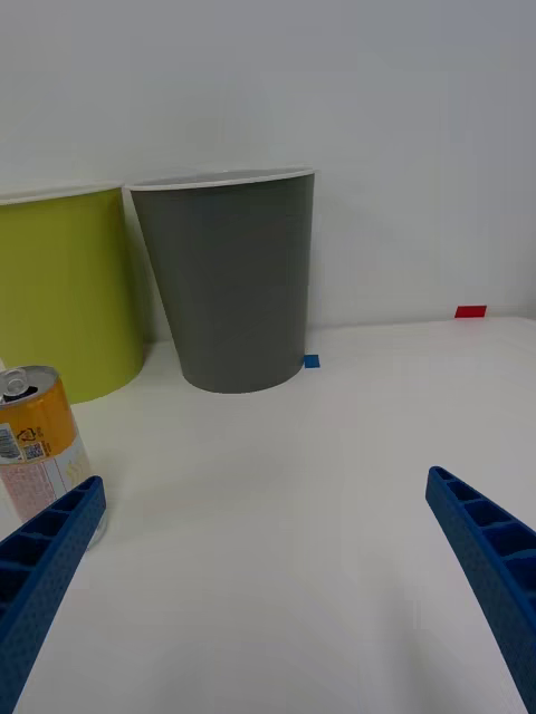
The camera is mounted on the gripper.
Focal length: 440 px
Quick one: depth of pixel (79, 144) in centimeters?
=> 54.9
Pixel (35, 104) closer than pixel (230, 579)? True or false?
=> False.
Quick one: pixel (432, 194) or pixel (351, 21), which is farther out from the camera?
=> pixel (432, 194)
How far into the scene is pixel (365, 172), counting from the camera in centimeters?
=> 56.4
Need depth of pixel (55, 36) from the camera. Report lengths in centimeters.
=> 49.9
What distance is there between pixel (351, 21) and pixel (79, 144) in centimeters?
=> 35.4
